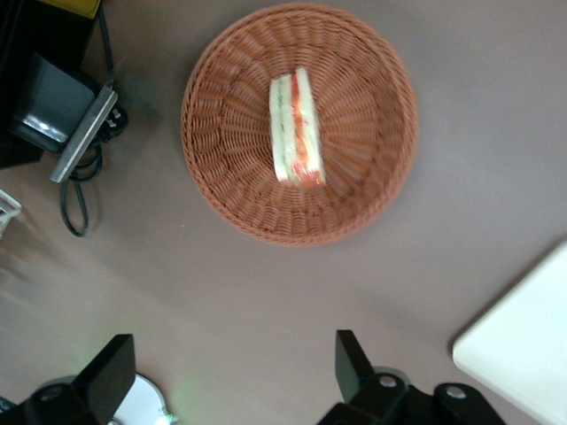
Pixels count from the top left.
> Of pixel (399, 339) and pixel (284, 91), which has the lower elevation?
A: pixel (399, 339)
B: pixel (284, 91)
A
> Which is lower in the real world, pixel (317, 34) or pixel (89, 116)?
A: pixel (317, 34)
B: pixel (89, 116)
A
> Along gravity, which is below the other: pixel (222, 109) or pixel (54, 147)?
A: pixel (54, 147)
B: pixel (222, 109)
B
